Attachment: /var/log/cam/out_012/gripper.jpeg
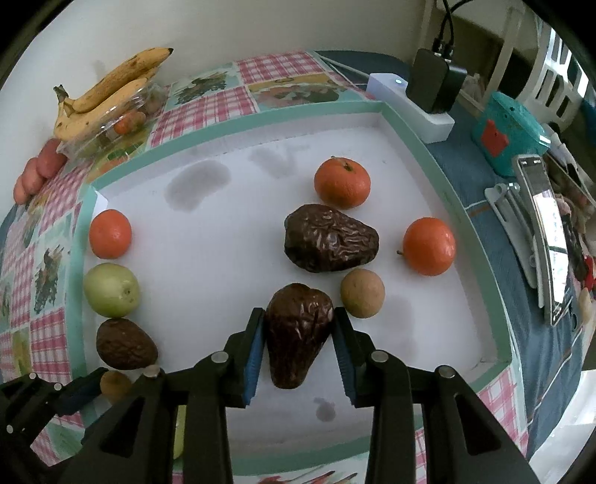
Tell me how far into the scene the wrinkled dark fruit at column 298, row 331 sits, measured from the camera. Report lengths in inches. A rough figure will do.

Somewhere near 4 inches.

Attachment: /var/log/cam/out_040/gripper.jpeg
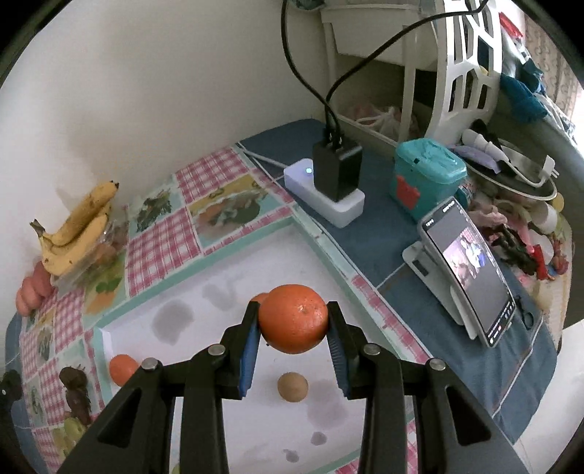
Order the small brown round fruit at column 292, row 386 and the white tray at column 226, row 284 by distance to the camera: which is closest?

The small brown round fruit.

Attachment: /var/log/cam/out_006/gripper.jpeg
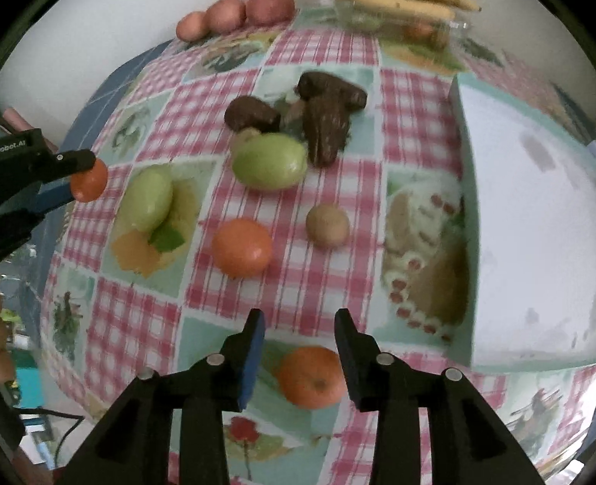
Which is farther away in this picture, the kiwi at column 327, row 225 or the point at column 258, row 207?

The point at column 258, row 207.

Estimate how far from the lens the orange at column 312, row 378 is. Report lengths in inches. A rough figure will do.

Roughly 4 inches from the viewpoint.

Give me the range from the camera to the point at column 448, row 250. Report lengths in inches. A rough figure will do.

5 inches.

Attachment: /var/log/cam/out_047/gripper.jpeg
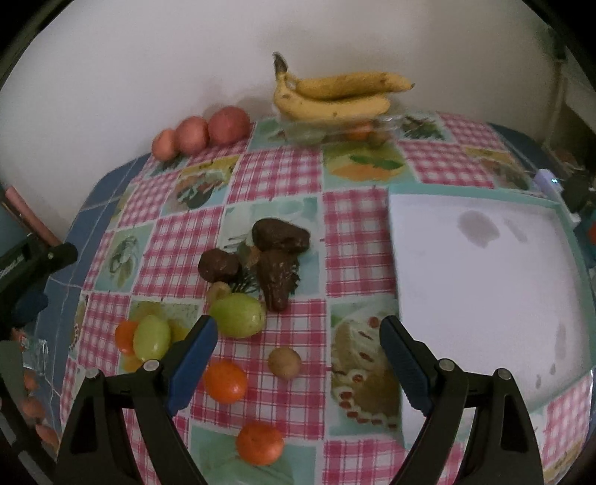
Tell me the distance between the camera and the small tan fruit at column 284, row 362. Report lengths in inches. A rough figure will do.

Depth: 6 inches.

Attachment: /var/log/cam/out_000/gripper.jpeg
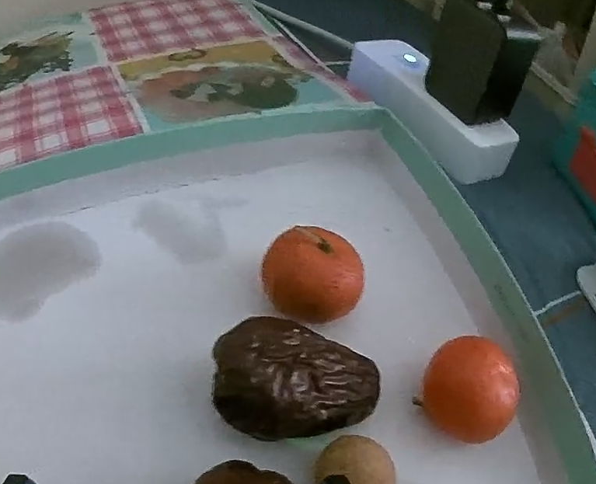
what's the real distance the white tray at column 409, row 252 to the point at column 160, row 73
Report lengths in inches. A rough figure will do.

That's roughly 8 inches.

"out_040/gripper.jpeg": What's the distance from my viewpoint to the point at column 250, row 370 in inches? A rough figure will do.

3 inches or so.

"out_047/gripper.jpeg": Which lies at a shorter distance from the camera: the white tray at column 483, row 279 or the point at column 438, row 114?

Going with the white tray at column 483, row 279.

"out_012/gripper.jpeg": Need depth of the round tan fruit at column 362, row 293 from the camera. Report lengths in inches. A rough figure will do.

About 4 inches from the camera.

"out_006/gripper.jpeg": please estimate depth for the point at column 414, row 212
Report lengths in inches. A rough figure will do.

Estimated at 6 inches.

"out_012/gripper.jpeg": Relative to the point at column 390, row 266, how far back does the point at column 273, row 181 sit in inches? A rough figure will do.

The point at column 273, row 181 is 1 inch farther back.

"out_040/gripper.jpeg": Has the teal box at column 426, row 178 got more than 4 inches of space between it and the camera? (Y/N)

Y

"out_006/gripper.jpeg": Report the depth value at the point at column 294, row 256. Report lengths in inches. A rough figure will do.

Depth: 6 inches.

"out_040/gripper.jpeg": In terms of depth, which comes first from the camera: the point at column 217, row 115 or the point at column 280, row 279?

The point at column 280, row 279.

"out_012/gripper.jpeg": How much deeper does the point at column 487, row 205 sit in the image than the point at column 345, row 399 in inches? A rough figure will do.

About 2 inches further away.

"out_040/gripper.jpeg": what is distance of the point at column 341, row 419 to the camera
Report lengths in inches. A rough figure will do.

Close to 6 inches.

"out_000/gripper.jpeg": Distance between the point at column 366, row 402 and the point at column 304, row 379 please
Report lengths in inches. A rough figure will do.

About 1 inch apart.

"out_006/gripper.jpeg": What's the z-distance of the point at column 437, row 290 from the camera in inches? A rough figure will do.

The camera is 5 inches from the point at column 437, row 290.

